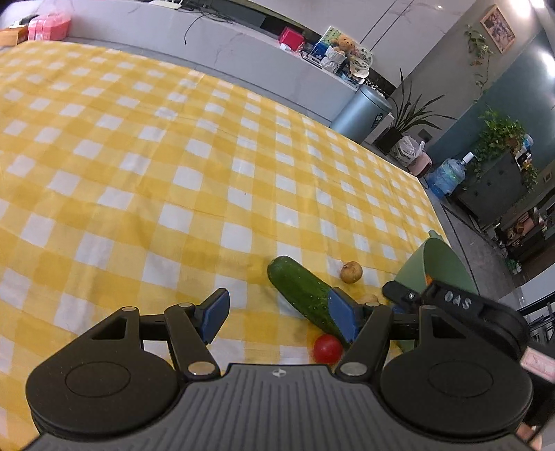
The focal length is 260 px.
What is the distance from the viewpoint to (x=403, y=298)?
18.2 cm

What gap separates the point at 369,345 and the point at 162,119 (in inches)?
13.47

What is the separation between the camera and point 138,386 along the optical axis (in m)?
0.047

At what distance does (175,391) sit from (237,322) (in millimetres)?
160

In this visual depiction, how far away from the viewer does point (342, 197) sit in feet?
1.311

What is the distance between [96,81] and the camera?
0.888ft

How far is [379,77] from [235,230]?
202.8 cm

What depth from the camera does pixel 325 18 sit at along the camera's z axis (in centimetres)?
130.0

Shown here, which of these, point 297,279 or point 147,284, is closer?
point 147,284

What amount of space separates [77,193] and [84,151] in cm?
6.1

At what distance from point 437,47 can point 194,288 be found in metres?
2.317

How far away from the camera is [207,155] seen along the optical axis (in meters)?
0.299

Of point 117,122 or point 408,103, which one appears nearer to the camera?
point 117,122

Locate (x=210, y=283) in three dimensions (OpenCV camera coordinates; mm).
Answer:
(-58, 45, 212)

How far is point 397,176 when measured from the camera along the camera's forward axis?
610 millimetres

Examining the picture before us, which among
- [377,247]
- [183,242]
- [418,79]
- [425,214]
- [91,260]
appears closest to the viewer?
[91,260]

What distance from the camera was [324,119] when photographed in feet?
5.471

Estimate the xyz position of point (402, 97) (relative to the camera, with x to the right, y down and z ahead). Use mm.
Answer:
(1012, -1093, 1741)

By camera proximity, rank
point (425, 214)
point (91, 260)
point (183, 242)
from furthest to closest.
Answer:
point (425, 214) → point (183, 242) → point (91, 260)

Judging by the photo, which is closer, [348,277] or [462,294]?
[462,294]

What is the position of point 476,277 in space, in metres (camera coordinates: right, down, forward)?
(1.764, 0.417, 1.790)

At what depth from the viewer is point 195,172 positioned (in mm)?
273

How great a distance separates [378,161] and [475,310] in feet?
1.804
